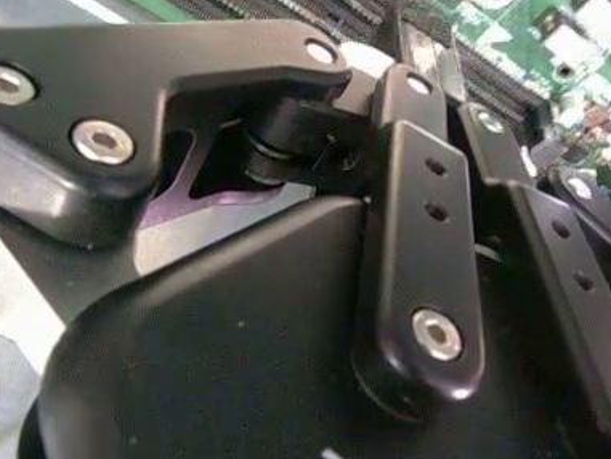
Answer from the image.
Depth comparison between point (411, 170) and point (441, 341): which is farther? point (411, 170)
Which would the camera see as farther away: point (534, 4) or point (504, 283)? point (534, 4)
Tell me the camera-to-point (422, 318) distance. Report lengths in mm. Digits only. 74
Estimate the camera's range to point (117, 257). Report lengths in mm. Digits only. 81
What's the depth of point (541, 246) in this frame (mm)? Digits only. 97
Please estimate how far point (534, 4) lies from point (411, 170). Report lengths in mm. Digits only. 99
